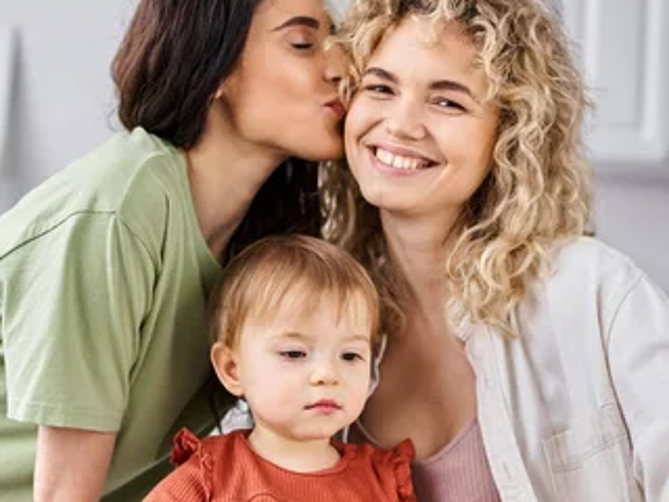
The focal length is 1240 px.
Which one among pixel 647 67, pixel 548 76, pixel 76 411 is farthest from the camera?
pixel 647 67

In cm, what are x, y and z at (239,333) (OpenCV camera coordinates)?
(-10, 9, 136)

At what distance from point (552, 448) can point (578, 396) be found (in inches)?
2.7

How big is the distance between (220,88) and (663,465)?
0.71 metres

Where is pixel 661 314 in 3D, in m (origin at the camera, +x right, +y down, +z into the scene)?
(0.35, 0.07, 1.32)

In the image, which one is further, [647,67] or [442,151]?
[647,67]

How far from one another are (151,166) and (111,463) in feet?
1.19

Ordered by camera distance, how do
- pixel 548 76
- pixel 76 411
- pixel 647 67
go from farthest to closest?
pixel 647 67 → pixel 548 76 → pixel 76 411

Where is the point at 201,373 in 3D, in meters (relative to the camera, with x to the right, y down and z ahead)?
(-0.16, 0.15, 1.53)

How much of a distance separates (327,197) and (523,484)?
0.54 m

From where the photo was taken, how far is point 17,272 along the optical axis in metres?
1.38

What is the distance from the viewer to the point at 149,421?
57.9 inches

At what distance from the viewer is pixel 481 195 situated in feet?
5.23

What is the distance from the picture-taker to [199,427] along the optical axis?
1.61 m

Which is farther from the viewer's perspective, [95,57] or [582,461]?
[95,57]

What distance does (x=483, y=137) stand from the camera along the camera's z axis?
4.99 ft

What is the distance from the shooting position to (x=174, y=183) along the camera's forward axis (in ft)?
4.77

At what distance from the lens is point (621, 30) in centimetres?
356

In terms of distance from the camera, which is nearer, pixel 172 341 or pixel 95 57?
pixel 172 341

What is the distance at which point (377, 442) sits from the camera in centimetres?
153

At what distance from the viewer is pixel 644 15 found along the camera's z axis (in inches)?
141

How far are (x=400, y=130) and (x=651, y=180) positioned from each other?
105 inches

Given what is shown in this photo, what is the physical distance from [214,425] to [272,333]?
33 cm
